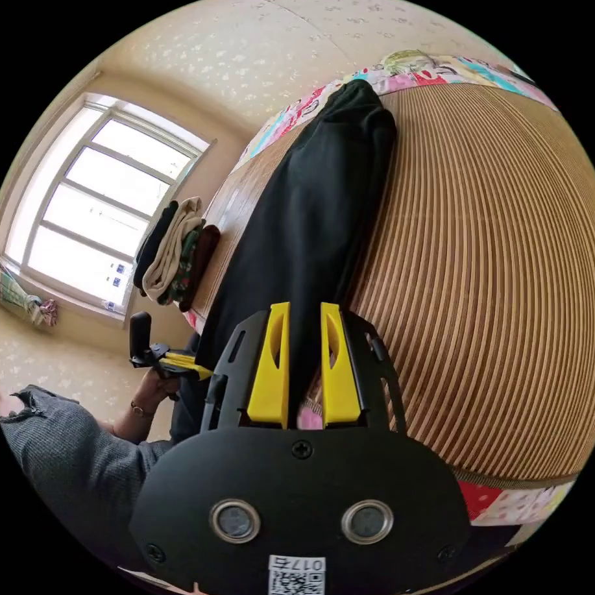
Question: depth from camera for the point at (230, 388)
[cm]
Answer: 6.5 centimeters

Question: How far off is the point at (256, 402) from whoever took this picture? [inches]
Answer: 2.4 inches

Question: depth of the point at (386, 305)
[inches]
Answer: 5.7 inches

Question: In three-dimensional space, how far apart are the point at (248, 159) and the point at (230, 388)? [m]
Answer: 1.080 meters

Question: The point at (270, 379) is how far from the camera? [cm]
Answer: 6.9 centimeters

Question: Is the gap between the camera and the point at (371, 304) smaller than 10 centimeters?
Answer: No

